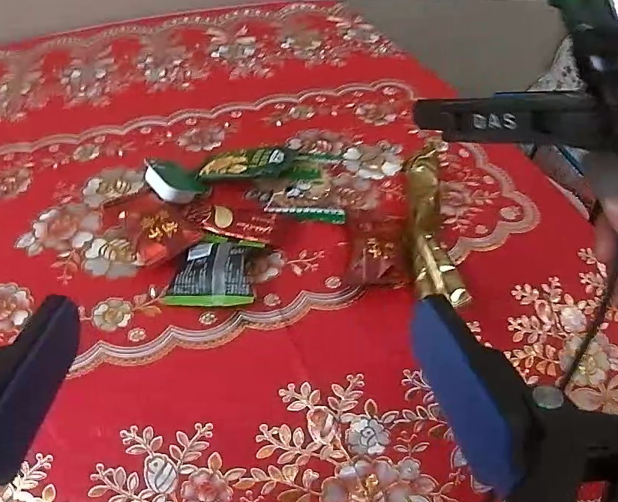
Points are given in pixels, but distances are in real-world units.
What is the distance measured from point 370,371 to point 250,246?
0.134 metres

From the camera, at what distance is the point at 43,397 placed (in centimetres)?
8.4

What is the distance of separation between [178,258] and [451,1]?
0.870 meters

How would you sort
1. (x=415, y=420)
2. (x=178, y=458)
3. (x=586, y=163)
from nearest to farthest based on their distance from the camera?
(x=586, y=163), (x=178, y=458), (x=415, y=420)

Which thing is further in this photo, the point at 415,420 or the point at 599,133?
the point at 415,420

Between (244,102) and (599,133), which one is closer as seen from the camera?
(599,133)

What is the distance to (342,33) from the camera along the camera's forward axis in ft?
2.145

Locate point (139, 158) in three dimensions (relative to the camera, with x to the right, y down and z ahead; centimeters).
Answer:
(-16.4, -8.8, 42.0)

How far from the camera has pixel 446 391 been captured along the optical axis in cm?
9.8

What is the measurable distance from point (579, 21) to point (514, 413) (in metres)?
0.165

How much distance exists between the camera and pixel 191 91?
0.509 metres

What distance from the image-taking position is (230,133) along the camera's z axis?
460mm

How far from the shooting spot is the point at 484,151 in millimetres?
487

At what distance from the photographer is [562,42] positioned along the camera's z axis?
44.44 inches

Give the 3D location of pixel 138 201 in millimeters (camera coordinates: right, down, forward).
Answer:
(-139, -39, 358)

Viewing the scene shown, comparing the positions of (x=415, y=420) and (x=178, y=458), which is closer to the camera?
(x=178, y=458)

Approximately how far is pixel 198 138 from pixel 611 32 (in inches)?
15.37

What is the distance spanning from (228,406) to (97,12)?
64.2 cm

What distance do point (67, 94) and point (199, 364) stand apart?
389 mm

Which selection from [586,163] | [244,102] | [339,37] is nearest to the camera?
[586,163]

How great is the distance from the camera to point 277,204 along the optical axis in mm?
388

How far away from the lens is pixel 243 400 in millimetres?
284

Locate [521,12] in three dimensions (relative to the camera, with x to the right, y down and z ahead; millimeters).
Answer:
(575, -581, 987)
